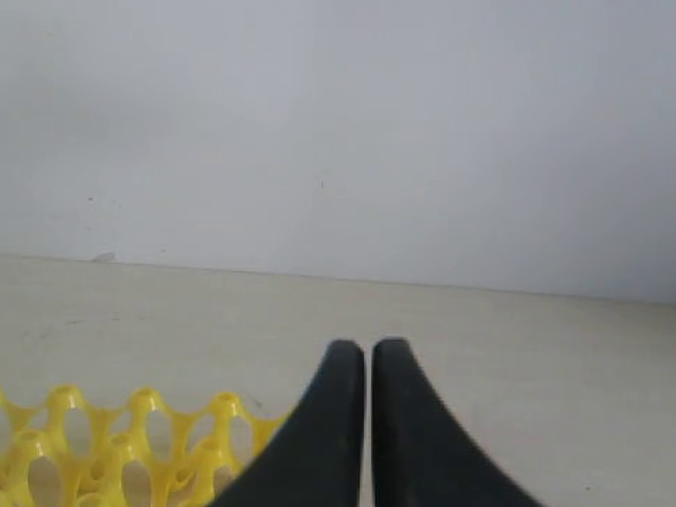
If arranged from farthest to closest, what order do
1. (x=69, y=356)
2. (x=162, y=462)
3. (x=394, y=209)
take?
(x=394, y=209) > (x=69, y=356) > (x=162, y=462)

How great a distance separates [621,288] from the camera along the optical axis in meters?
0.707

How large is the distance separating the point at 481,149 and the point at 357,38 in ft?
0.513

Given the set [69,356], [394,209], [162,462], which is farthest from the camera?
[394,209]

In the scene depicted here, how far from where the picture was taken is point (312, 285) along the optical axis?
2.291ft

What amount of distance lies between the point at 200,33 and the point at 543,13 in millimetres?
302

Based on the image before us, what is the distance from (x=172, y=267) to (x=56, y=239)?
0.371 feet

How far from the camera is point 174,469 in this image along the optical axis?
0.430m

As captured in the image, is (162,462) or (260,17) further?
(260,17)

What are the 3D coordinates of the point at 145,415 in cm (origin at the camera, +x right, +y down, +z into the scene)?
(-11.5, 9.7, 43.6)

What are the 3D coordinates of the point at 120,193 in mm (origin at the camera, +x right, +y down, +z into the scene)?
(-209, -59, 679)

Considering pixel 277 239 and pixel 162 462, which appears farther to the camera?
pixel 277 239

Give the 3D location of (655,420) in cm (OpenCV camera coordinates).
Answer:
(24.3, 12.8, 53.3)

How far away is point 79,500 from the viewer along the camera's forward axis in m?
0.388

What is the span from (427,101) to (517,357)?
24.3cm

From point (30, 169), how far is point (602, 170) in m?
0.543

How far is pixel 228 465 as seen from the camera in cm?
42.4

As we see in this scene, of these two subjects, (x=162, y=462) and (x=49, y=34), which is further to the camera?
(x=49, y=34)

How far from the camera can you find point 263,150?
0.654m

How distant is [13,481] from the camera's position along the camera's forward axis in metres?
0.389

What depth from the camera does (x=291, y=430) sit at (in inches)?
3.53

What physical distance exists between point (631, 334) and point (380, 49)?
358 millimetres

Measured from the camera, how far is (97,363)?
549mm
